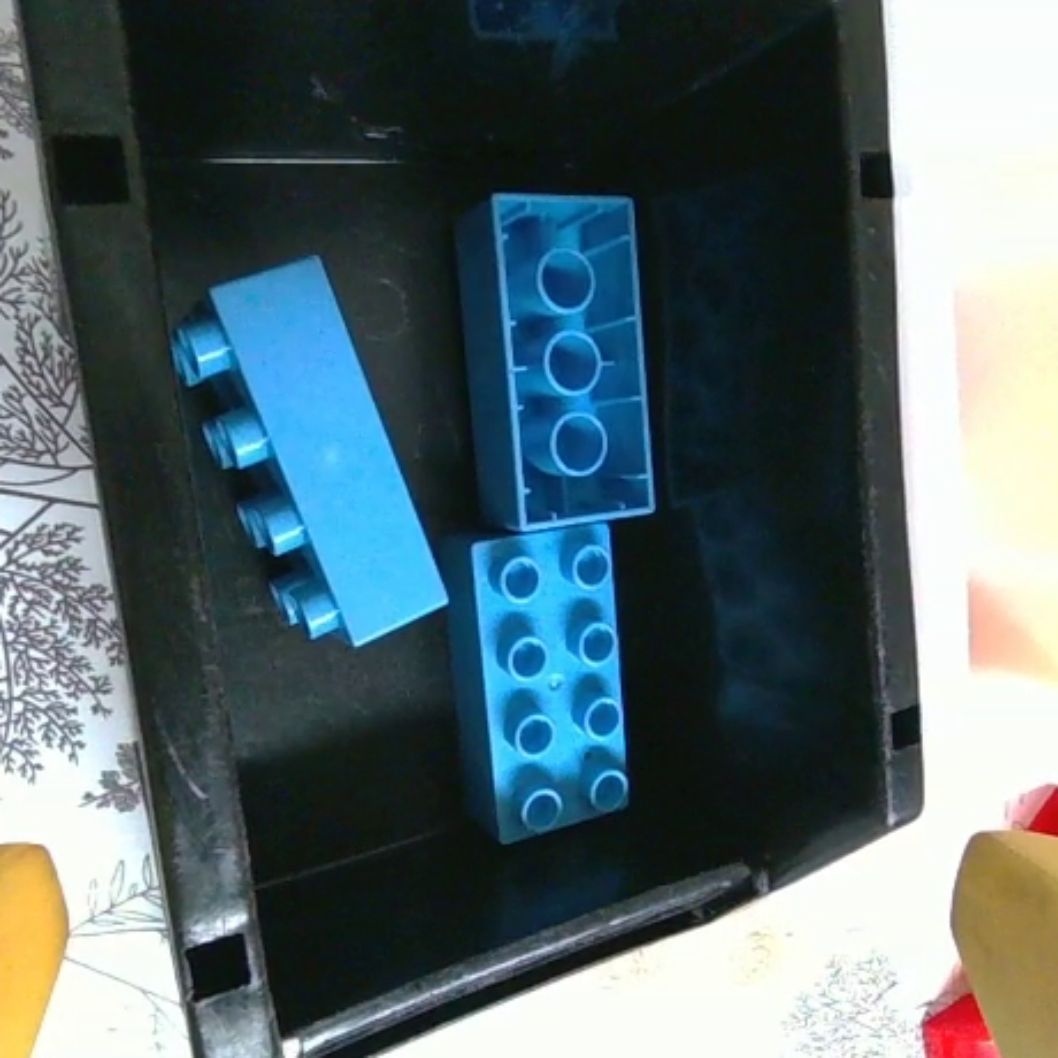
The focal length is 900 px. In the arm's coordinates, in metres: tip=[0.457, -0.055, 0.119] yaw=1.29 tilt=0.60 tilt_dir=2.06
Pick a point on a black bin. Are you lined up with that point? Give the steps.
Black bin: at (116, 500)
Going straight down, the gripper lands at: (293, 703)
Offset right in the picture ≈ -0.035 m
Offset up in the picture ≈ 0.040 m
Picture right, in the arm's axes = (cos(yaw), sin(yaw)) = (cos(1.29), sin(1.29)) = (0.277, 0.961)
Picture up, in the arm's axes = (-sin(yaw), cos(yaw)) = (-0.961, 0.277)
Move = offset right × picture right + offset up × picture up = -0.035 × (0.277, 0.961) + 0.040 × (-0.961, 0.277) = (-0.048, -0.023) m
New position = tip + move = (0.457, -0.055) + (-0.048, -0.023) = (0.409, -0.078) m
Length of the move = √((-0.048)² + (-0.023)²) = 0.053 m
Lined up (within 0.02 m)? 0.053 ≥ 0.02, so no
